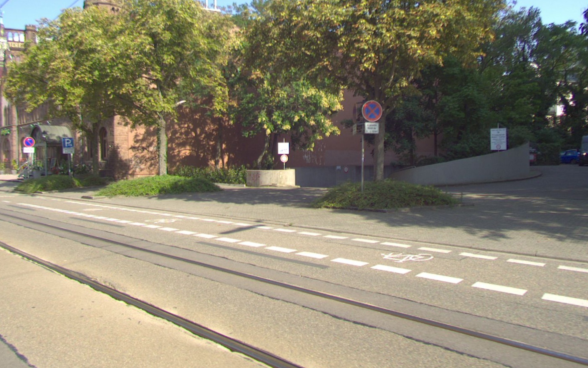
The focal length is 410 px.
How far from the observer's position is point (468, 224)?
9.48 m

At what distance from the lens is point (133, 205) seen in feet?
51.8

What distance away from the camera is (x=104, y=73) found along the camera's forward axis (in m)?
17.7

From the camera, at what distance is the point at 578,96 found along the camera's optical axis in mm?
57257

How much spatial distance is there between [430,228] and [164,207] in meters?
9.57

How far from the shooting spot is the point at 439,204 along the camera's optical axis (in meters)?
12.1

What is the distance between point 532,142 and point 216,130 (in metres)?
22.3

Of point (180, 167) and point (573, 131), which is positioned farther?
point (573, 131)

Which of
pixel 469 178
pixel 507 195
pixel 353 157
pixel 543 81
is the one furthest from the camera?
pixel 543 81

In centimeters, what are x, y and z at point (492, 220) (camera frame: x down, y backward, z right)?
(84, -994, 472)

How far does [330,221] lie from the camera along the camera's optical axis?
10.2 meters

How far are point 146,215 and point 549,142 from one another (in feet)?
158

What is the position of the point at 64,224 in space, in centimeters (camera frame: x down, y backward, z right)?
(100, -1059, -592)

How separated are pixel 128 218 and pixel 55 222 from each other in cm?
181

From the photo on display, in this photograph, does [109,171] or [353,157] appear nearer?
[109,171]

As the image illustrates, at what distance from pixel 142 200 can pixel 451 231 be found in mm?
13547

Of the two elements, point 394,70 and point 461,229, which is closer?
point 461,229

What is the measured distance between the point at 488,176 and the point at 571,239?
16.7 metres

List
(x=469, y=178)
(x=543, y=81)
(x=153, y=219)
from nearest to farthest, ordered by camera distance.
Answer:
(x=153, y=219) → (x=469, y=178) → (x=543, y=81)

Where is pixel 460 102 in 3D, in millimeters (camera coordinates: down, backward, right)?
(-4619, -23882, 9717)

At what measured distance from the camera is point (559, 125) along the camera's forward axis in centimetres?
5577

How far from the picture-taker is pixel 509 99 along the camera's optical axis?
36141 millimetres

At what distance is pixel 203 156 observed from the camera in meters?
32.5
